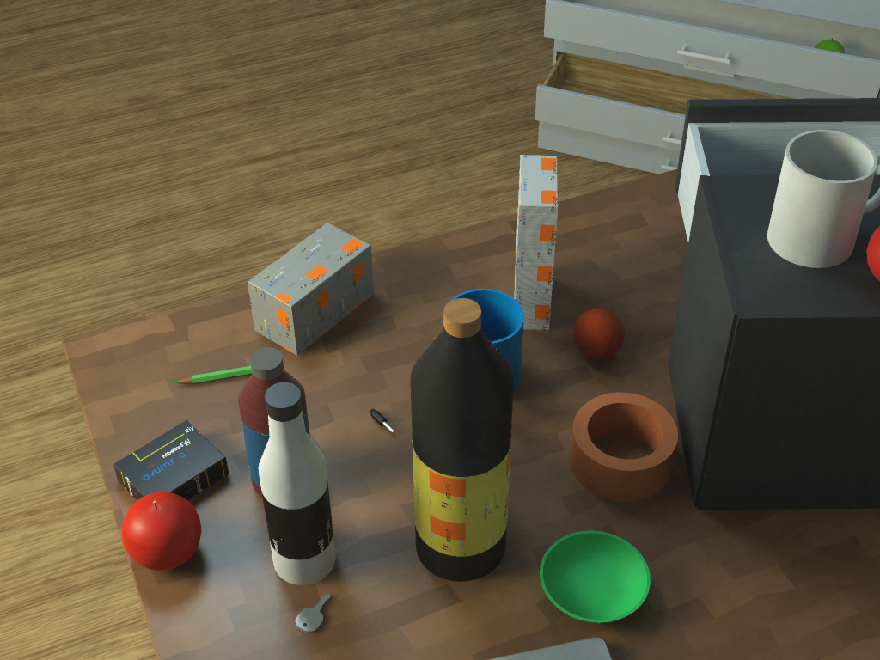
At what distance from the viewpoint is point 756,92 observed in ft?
9.660

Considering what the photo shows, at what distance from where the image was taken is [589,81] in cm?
309.2

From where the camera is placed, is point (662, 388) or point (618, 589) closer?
point (618, 589)

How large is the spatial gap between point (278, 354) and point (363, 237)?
5.502ft

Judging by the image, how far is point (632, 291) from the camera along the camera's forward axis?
1511mm

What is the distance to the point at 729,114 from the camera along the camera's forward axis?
1351 mm

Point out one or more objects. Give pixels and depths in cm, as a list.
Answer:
- bottle [461, 448]: 108.4 cm
- box [536, 238]: 137.1 cm

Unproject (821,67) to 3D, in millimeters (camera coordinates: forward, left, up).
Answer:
(2669, -795, 546)

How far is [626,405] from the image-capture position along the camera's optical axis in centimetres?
132.0

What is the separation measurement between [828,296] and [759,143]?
0.304 meters

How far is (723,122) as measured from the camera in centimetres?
135.8

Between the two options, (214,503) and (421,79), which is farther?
(421,79)

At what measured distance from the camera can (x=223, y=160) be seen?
10.067 ft

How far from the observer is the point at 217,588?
1215 mm

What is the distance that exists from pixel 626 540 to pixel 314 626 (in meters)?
0.304

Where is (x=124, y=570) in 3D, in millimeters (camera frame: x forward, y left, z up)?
(2216, 546, -415)

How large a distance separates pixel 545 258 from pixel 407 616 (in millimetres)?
422

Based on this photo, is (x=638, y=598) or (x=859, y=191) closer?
(x=859, y=191)
